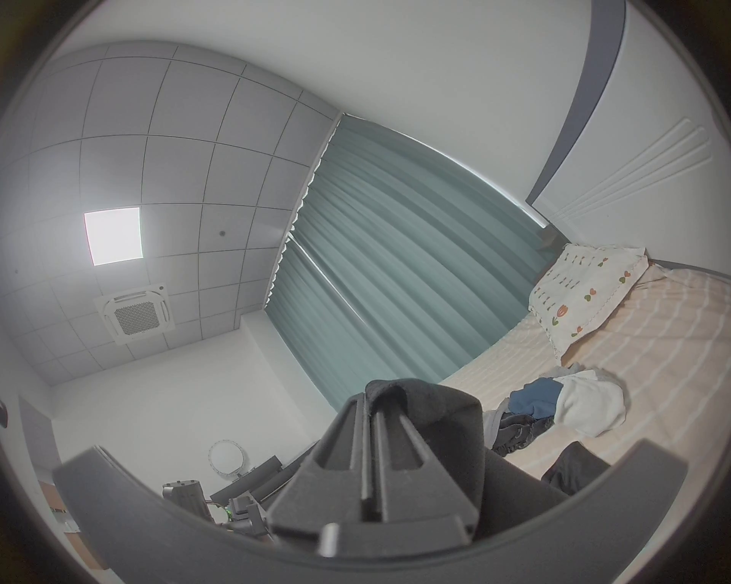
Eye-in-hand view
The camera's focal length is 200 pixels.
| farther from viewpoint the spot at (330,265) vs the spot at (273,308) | The spot at (273,308) |
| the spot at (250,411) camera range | 240 cm |
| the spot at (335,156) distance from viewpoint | 191 cm |
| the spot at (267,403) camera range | 261 cm |
